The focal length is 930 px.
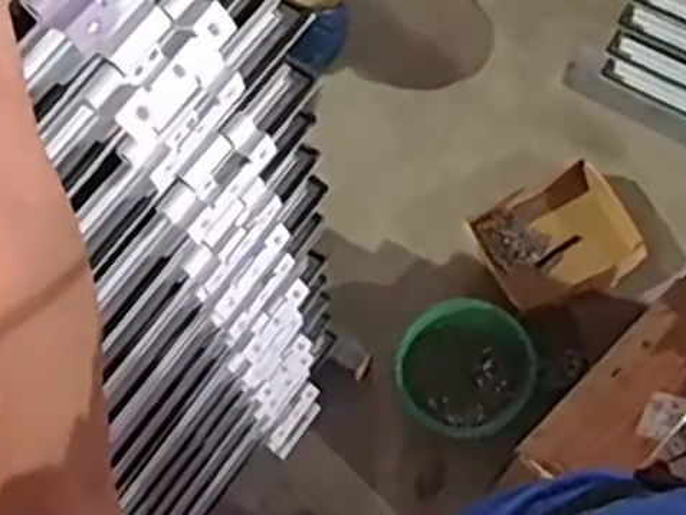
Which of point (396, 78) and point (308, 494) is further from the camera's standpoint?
point (396, 78)

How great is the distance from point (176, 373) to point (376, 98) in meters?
0.937

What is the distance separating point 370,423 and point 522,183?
0.505 metres

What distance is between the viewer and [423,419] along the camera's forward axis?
1499mm

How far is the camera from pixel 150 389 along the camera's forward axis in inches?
34.56

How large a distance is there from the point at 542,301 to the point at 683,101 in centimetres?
41.9

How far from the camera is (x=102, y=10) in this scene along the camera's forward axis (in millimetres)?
501

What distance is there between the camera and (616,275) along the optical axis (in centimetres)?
156.8

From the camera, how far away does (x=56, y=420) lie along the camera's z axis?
0.966 ft

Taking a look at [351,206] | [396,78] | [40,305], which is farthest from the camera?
[396,78]

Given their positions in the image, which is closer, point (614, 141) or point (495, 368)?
point (495, 368)

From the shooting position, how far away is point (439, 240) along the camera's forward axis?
1623 mm

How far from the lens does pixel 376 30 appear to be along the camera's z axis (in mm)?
1789

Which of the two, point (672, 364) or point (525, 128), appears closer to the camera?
point (672, 364)

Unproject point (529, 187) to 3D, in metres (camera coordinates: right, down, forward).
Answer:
(0.321, -0.120, 1.594)

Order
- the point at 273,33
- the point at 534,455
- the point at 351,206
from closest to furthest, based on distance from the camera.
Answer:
1. the point at 273,33
2. the point at 534,455
3. the point at 351,206

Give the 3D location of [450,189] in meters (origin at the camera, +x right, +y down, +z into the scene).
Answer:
(0.190, -0.120, 1.637)

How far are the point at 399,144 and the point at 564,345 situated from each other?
1.500 feet

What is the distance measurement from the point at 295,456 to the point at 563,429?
42.4 cm

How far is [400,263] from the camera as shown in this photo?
161.7cm

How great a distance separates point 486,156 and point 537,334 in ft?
1.134

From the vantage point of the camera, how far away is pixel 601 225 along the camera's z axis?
1.590 m

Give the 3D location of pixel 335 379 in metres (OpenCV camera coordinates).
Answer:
(-0.011, 0.194, 1.492)
